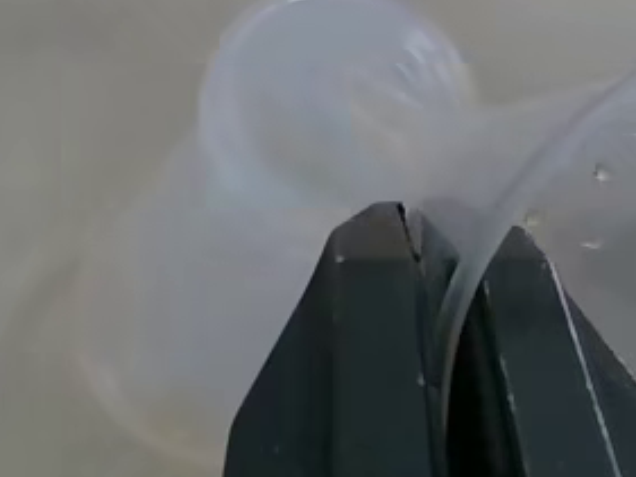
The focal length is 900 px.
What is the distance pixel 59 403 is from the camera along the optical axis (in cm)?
22.9

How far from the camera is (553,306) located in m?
0.071

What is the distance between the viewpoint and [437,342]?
0.070m

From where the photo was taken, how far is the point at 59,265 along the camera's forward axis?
0.241 meters

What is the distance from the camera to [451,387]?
7.2 centimetres

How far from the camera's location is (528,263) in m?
0.076

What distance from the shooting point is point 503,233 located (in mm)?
76

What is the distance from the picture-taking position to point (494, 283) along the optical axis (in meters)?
0.073

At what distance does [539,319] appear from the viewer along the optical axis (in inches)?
2.75
